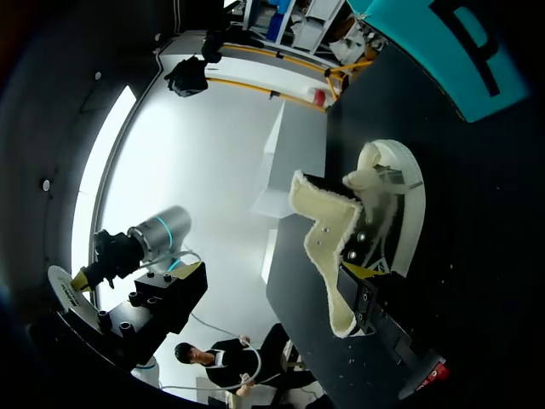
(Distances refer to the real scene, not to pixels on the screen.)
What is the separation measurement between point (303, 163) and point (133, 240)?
443mm

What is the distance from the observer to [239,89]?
72.76 inches

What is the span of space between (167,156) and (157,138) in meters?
0.287

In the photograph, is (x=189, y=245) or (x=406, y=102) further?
(x=189, y=245)

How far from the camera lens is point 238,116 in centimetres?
179.4

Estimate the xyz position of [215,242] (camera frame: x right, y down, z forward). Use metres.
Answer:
(-0.530, 0.381, 1.604)

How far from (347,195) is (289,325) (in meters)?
0.440

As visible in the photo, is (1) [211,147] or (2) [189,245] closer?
(2) [189,245]

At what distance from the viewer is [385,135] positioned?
0.784ft

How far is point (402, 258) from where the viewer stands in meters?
0.149

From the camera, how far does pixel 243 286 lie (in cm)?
159.9

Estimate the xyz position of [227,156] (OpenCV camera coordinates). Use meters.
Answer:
(-0.445, -0.455, 1.722)

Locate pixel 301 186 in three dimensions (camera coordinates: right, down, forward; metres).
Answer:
(0.034, -0.018, 0.203)

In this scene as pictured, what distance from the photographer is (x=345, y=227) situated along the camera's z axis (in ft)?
0.695

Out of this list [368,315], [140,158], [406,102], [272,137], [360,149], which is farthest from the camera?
[140,158]

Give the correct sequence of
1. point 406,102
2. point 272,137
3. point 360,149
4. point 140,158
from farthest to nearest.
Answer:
point 140,158, point 272,137, point 360,149, point 406,102

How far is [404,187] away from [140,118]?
2461mm

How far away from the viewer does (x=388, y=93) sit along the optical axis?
0.227 meters

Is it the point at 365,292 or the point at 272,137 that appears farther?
the point at 272,137

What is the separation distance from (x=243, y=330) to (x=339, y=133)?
76.13 inches

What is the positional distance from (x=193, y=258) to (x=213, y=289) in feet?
1.170

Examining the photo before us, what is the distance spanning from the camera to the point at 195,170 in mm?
1645

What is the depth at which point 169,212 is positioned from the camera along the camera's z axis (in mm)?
436
